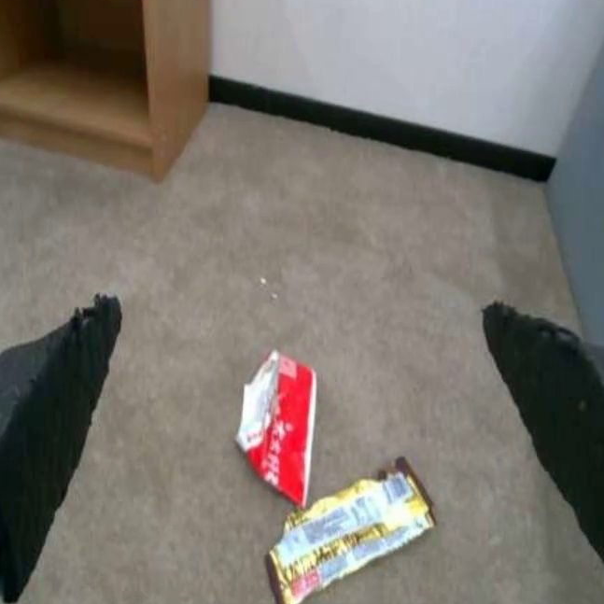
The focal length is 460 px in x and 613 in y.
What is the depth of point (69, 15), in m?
1.10
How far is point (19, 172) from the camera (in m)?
0.89
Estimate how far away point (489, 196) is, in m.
1.00
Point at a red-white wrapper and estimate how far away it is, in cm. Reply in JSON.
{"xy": [278, 426], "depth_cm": 58.5}
